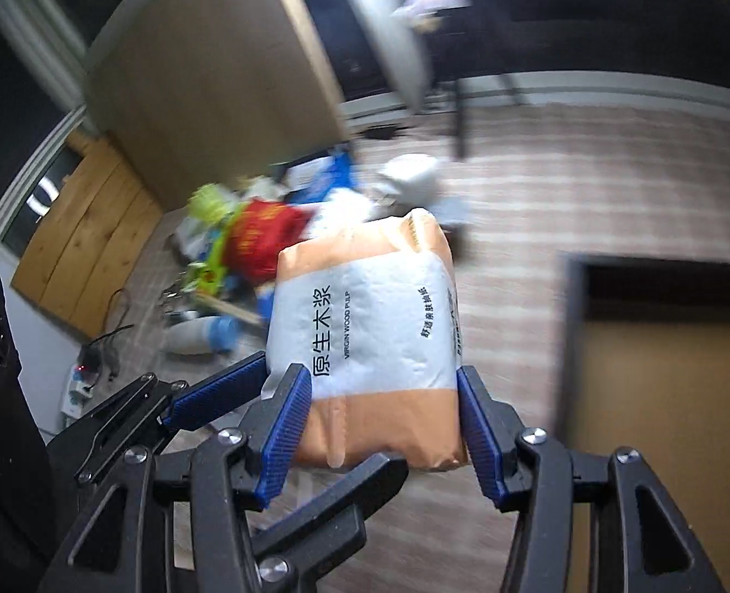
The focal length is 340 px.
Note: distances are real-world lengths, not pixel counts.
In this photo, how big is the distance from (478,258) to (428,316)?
8.44 inches

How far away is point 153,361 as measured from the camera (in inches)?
17.50

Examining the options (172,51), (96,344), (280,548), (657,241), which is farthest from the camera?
(96,344)

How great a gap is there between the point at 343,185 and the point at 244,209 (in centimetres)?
13.1

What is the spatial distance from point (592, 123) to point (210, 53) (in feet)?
1.758

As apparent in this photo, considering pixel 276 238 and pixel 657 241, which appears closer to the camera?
pixel 657 241

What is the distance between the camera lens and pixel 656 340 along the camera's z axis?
0.618 ft

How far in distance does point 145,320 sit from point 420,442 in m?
0.590

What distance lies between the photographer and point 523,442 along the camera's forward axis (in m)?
0.070

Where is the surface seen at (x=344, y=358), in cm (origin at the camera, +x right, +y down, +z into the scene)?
(-0.7, 2.1, 11.0)

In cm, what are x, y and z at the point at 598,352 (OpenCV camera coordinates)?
(17.7, 4.4, 21.0)

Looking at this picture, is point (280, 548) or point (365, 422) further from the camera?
point (365, 422)

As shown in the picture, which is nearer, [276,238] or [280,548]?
[280,548]

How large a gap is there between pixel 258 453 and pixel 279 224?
33.7cm

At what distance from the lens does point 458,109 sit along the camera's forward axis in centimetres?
33.7

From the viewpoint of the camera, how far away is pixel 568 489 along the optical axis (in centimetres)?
5.3

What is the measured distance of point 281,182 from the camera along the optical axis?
1.541 ft

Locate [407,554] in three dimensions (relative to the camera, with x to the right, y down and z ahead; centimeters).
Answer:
(2.9, 19.7, 20.0)

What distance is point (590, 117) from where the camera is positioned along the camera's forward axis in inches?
12.60

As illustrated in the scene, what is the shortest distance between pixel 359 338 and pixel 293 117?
418 millimetres

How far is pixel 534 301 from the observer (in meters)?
0.256

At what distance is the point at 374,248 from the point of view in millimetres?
124

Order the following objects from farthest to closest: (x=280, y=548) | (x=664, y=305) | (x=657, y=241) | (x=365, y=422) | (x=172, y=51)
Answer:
1. (x=172, y=51)
2. (x=657, y=241)
3. (x=664, y=305)
4. (x=365, y=422)
5. (x=280, y=548)
